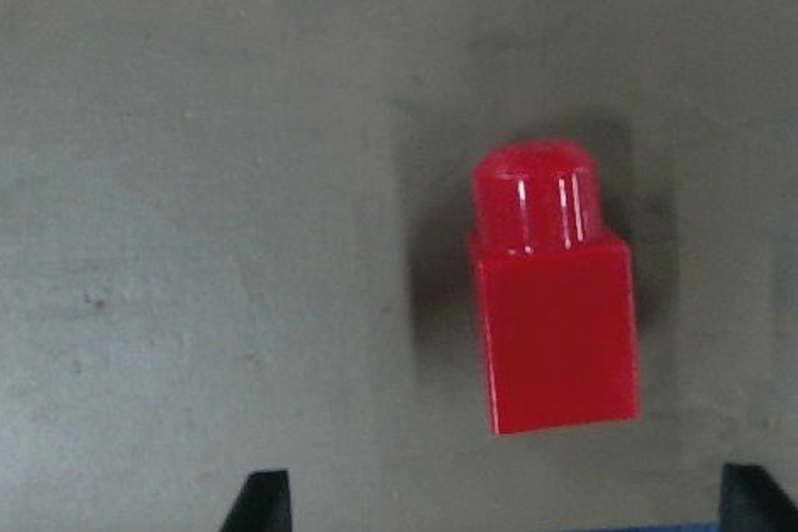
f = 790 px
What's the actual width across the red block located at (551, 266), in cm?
3.1 cm
